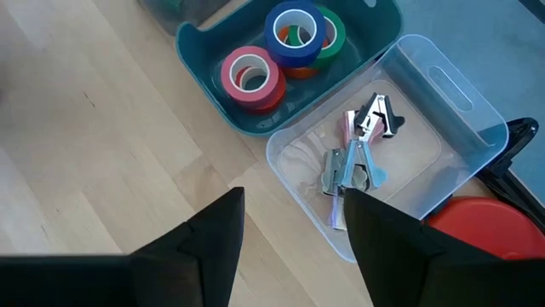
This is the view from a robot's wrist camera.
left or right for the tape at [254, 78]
left

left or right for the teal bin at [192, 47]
left

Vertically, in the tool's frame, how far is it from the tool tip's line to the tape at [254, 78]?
22 mm up

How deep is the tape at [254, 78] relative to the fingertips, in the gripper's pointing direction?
approx. 247 mm

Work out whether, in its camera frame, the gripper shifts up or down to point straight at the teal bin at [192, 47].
up

